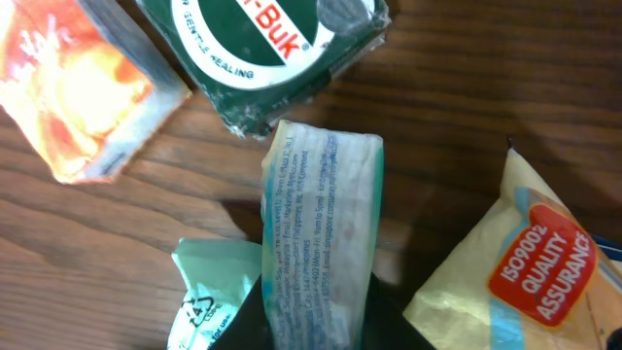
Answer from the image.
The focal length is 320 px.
A point further along the ray from the mint-green plastic wipes pack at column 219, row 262 past the packet at column 93, row 90 lies on which side of the packet at column 93, row 90, left or right?
=> Left.
Camera's view: is rightward or leftward the way to push the packet at column 93, row 90 so it ends up touching the mint-green plastic wipes pack?
=> Rightward.
After applying np.flipud to the image, which would appear higher, the packet at column 93, row 90 or the mint-green plastic wipes pack?
=> The mint-green plastic wipes pack.
With y pointing up, when moving the mouse from the mint-green plastic wipes pack to the packet at column 93, row 90, is the vertical offset negative or positive?
=> Positive.
